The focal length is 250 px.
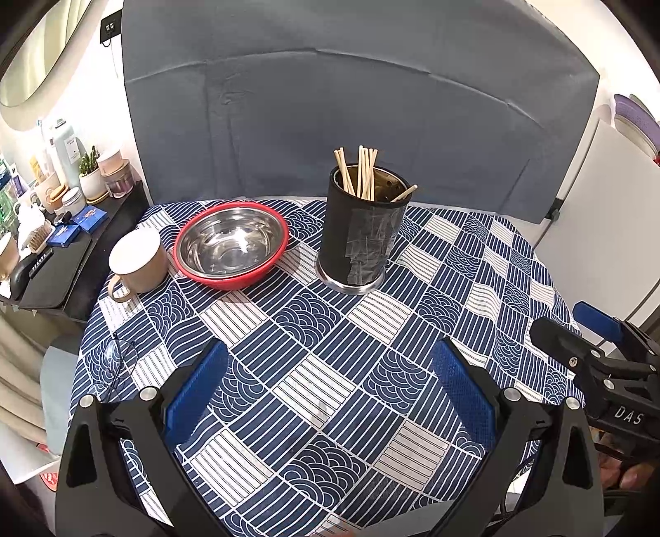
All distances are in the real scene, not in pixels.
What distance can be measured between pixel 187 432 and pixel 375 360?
11.04 inches

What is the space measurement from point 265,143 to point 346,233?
10.66 inches

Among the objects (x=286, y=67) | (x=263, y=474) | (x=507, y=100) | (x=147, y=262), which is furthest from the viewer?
(x=507, y=100)

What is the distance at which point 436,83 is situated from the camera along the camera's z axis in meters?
0.349

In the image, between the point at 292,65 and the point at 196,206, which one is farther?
the point at 196,206

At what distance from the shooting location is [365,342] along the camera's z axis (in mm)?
332

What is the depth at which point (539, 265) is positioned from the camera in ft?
1.601

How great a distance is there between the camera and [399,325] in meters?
0.355

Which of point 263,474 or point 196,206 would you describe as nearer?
point 263,474

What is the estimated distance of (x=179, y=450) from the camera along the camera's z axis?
0.199 metres

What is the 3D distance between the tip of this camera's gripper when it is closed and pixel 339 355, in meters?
0.201

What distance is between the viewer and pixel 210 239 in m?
0.386

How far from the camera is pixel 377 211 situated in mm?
279

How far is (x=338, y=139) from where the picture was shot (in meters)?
0.440

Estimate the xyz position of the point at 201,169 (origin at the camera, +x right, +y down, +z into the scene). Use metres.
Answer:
(-0.265, -0.208, 0.450)

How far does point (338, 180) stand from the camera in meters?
0.319

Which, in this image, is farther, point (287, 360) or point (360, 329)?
point (360, 329)

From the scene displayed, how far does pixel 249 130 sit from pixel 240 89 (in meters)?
0.085

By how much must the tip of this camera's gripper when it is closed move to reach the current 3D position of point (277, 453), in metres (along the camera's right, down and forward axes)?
(-0.056, 0.167, 0.092)

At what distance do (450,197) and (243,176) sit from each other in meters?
0.484

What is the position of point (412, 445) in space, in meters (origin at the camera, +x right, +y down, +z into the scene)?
(0.101, 0.210, 0.240)

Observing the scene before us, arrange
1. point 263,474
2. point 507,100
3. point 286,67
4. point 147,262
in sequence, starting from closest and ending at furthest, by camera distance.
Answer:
1. point 263,474
2. point 147,262
3. point 286,67
4. point 507,100

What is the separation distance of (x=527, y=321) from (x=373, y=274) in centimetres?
33.4

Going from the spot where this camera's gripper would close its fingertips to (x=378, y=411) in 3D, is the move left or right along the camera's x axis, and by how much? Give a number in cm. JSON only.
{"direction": "right", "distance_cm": 6.1}

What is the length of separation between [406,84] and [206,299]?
500 mm

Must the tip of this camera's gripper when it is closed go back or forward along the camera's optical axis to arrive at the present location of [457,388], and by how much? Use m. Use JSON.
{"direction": "back", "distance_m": 0.045}

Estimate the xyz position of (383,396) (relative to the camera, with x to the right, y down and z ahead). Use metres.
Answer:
(0.068, 0.157, 0.284)
